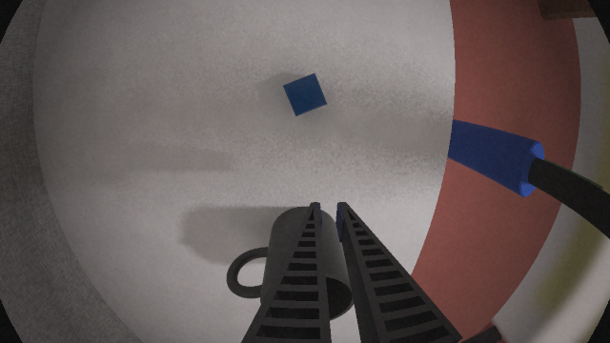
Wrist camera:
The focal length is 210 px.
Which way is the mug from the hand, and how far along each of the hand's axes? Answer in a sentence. Head 0.031 meters to the left, 0.042 meters down and 0.016 meters forward.
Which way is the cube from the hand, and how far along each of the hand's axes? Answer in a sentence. Head 0.012 meters to the left, 0.062 meters up and 0.049 meters forward.
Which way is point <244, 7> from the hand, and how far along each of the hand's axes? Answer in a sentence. Head 0.063 meters to the left, 0.143 meters up and 0.072 meters forward.
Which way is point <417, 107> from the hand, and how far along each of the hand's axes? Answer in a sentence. Head 0.090 meters to the right, 0.058 meters up and 0.078 meters forward.
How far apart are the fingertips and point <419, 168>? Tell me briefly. Roughly 0.126 meters.
